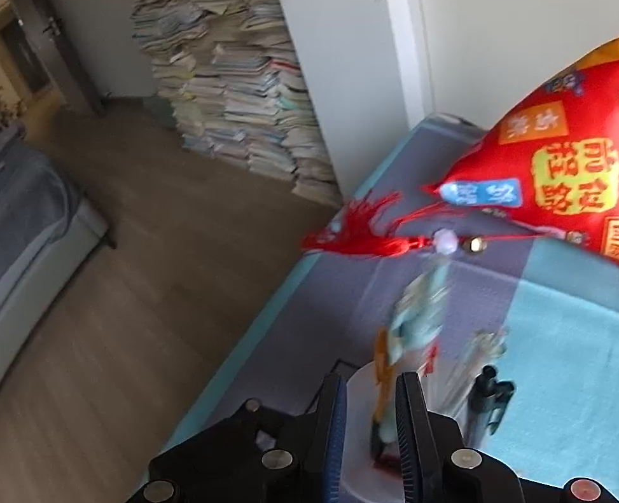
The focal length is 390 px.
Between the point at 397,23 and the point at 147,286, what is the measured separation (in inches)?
40.94

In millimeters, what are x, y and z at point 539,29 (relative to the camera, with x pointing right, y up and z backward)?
(308, 328, -423)

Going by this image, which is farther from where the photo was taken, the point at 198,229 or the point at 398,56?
the point at 198,229

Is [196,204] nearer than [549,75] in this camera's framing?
No

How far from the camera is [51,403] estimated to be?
1.022 meters

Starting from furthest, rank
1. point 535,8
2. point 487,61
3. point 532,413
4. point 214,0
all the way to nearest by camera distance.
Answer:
point 214,0
point 487,61
point 535,8
point 532,413

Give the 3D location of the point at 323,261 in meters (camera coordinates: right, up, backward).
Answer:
(0.012, -0.008, -0.342)

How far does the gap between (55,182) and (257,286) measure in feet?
2.642

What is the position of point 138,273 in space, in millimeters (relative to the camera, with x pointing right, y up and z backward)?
(-588, -63, -1252)

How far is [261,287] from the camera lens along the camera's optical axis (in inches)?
41.48

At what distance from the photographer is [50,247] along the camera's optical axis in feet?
3.787

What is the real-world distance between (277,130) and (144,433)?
909 millimetres

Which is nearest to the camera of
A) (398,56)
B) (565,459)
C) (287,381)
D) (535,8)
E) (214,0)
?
(565,459)

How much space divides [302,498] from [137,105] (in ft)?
9.276

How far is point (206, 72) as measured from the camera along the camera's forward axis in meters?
1.139

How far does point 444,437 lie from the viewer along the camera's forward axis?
0.080 m

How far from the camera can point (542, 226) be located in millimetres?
251

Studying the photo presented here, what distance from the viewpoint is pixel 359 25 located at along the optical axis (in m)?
0.567

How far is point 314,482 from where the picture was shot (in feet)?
0.240

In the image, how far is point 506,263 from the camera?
0.284m

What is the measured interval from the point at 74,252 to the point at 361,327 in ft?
4.281

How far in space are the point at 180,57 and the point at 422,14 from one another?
36.22 inches

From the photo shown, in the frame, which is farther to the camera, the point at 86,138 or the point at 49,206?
the point at 86,138
